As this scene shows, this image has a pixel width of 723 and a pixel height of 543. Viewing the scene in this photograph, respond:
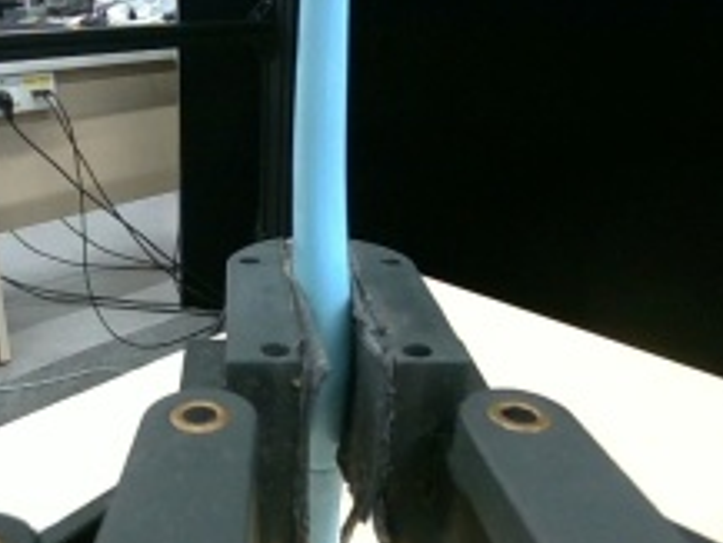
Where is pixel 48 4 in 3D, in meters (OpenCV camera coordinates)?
(-0.762, -0.652, 1.653)

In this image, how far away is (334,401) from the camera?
0.09 m

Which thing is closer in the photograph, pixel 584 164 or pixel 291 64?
pixel 584 164

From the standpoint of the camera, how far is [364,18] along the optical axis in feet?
4.10

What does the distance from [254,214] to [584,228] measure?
0.64 metres

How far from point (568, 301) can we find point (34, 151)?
1.05m

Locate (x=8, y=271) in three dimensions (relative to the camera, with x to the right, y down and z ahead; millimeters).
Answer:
(-975, 1, 1882)

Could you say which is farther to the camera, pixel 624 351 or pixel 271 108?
pixel 271 108

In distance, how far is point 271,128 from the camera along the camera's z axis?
1326mm

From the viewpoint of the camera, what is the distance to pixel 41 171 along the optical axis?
143.7 cm

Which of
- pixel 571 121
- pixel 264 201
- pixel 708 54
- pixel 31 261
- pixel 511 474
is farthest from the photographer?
pixel 31 261

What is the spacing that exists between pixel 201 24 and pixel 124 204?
761 mm

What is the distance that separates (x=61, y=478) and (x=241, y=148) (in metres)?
1.09

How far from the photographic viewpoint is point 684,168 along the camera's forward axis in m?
1.04

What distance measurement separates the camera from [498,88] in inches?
45.43

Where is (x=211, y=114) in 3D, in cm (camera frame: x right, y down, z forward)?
(-28.4, -29.6, 133.3)

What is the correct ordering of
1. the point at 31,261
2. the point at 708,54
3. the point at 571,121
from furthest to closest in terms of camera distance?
the point at 31,261
the point at 571,121
the point at 708,54

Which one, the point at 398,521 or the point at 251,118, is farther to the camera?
the point at 251,118

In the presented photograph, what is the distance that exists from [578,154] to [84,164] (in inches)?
39.02

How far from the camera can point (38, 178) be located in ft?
4.71

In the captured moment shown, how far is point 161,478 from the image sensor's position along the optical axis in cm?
6.1

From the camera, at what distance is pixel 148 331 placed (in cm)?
168.8

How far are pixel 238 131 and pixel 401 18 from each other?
1.223 feet
